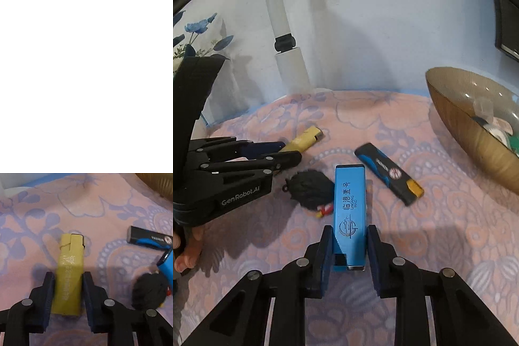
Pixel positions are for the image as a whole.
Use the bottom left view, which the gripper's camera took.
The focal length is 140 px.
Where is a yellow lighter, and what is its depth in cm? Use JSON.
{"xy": [70, 277], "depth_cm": 11.5}
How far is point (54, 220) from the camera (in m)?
0.158
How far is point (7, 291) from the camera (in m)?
0.116
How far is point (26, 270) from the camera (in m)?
0.125
